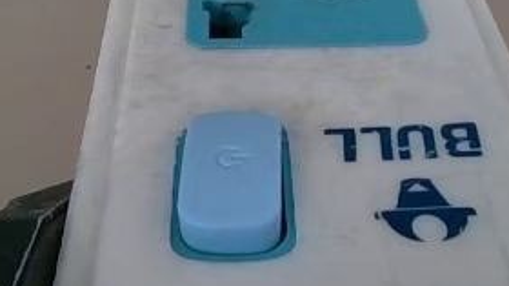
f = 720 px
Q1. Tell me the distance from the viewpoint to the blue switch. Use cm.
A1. 7.1 cm

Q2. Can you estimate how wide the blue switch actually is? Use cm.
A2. 1.0 cm

